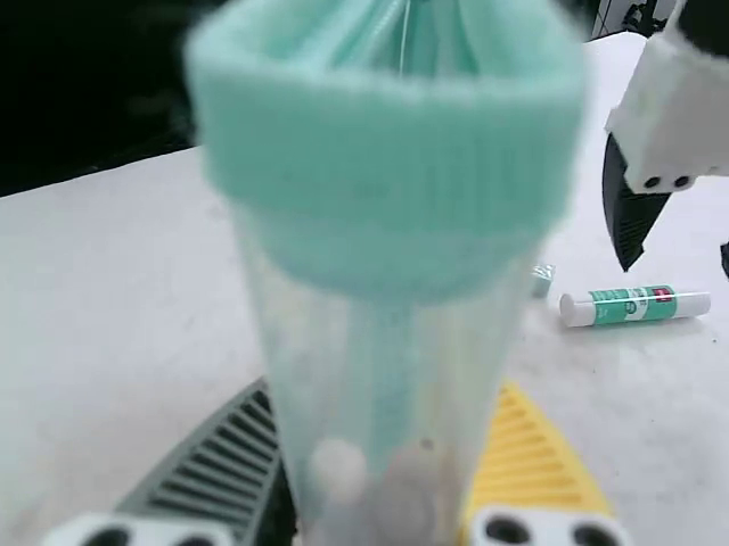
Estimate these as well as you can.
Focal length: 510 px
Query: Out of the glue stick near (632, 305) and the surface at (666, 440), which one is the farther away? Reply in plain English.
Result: My answer is the glue stick near (632, 305).
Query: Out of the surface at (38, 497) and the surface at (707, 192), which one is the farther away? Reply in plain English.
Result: My answer is the surface at (707, 192).
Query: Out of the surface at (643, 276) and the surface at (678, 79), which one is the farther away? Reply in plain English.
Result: My answer is the surface at (643, 276).
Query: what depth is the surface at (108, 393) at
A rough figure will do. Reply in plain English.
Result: The depth is 11 in.
